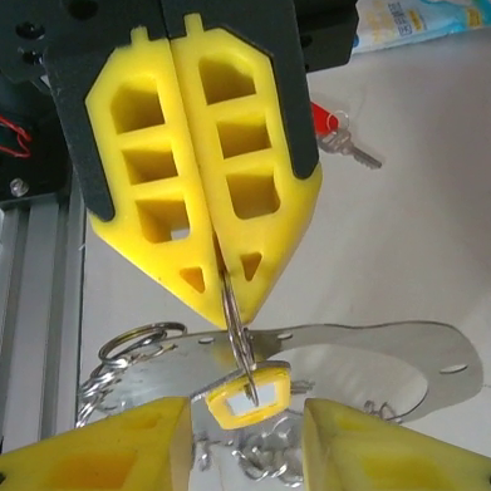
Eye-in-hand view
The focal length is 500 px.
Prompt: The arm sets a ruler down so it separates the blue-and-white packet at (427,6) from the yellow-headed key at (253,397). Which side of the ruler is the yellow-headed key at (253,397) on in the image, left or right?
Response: Left.

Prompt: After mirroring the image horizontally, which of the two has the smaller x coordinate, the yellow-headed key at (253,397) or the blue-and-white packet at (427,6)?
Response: The blue-and-white packet.

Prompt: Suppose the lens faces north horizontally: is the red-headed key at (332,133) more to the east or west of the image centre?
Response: East.

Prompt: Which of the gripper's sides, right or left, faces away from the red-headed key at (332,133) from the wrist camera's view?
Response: Left.

